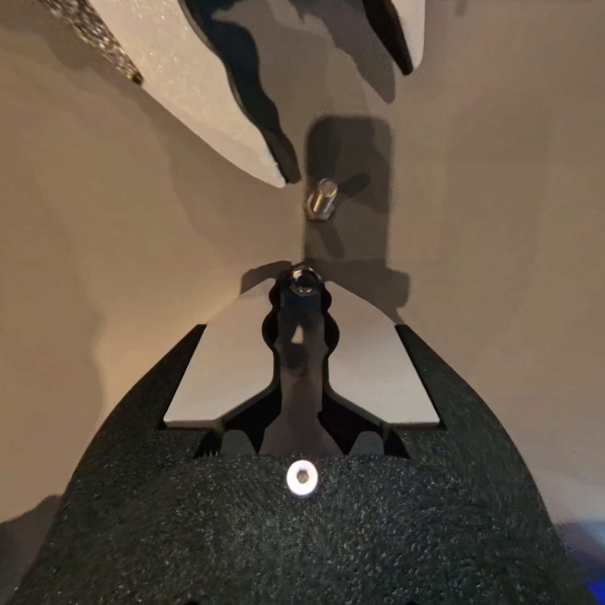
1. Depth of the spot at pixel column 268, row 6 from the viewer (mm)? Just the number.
135
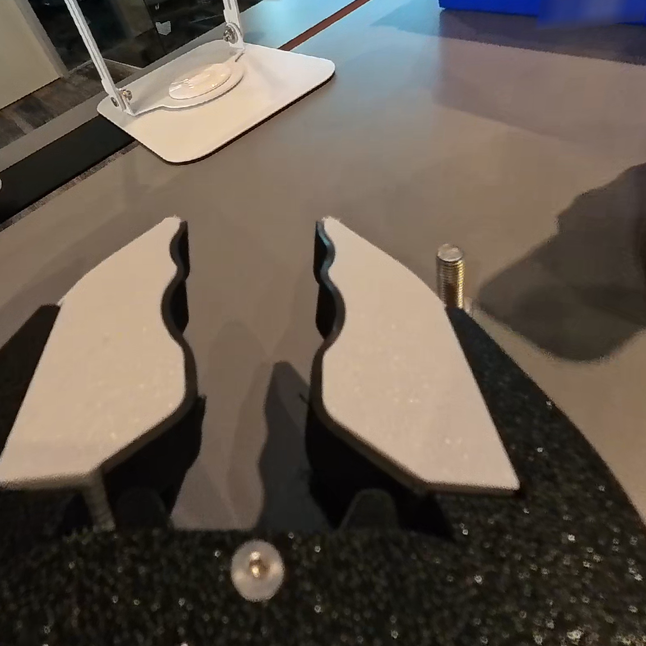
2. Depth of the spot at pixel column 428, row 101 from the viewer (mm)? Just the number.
301
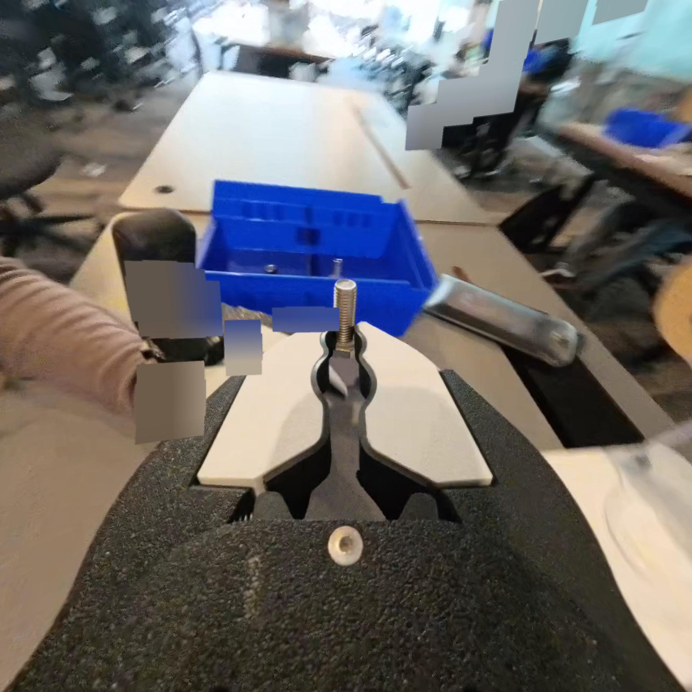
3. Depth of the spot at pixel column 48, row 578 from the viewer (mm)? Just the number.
207
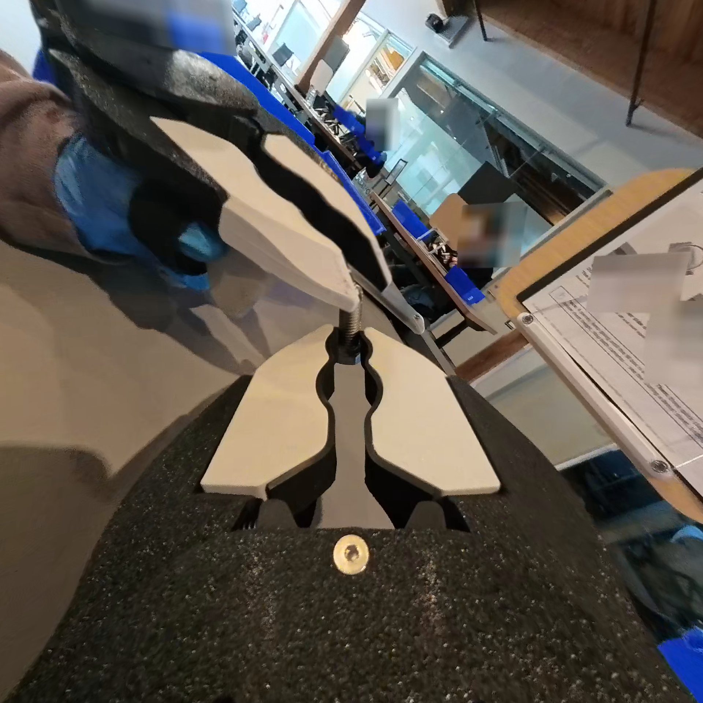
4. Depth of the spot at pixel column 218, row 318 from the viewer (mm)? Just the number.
214
